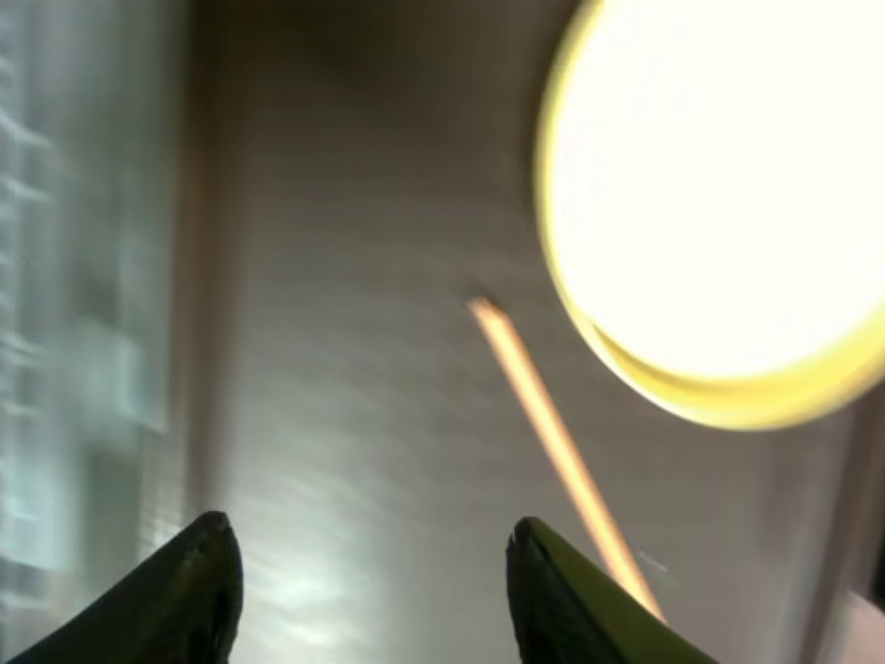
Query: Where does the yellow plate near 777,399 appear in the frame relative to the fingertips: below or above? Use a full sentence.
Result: In the frame, the yellow plate near 777,399 is above the fingertips.
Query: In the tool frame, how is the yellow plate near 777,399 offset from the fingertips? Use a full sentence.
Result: In the end effector's own frame, reaching the yellow plate near 777,399 takes a move of 163 mm right, 57 mm down and 133 mm forward.
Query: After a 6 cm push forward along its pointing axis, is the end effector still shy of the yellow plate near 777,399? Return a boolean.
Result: True
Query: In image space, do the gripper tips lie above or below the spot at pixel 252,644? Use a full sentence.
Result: The gripper tips appear above the spot at pixel 252,644 in the image.
